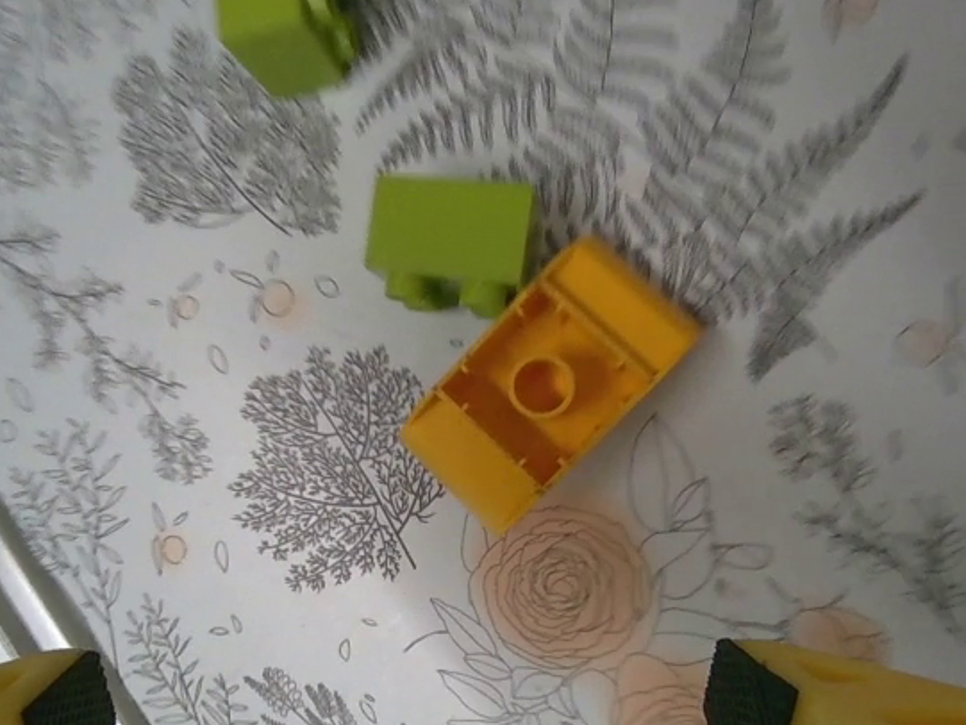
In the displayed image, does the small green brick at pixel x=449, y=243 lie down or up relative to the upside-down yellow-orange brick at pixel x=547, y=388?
Up
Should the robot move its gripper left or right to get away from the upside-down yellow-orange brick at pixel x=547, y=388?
Left
